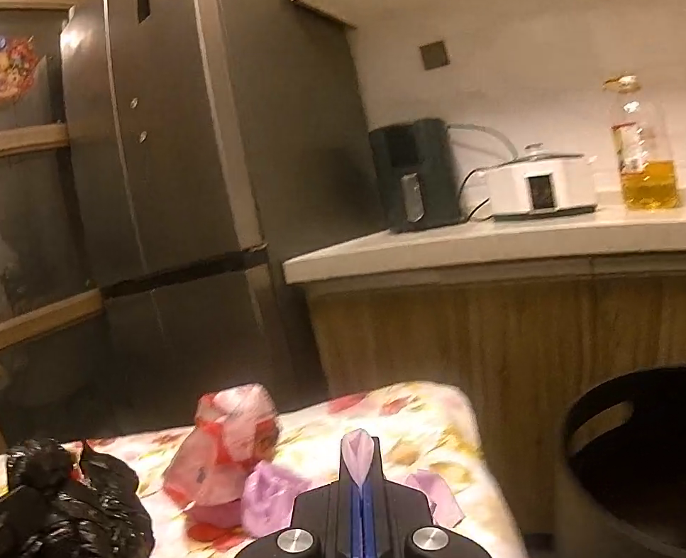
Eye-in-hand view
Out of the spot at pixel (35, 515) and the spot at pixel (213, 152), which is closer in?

The spot at pixel (35, 515).

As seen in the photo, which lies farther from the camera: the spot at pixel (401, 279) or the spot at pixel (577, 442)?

The spot at pixel (401, 279).

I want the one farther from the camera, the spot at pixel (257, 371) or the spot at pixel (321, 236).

The spot at pixel (321, 236).

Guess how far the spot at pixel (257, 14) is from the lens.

96.1 cm.

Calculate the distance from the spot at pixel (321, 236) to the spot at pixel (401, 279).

32.3 cm.

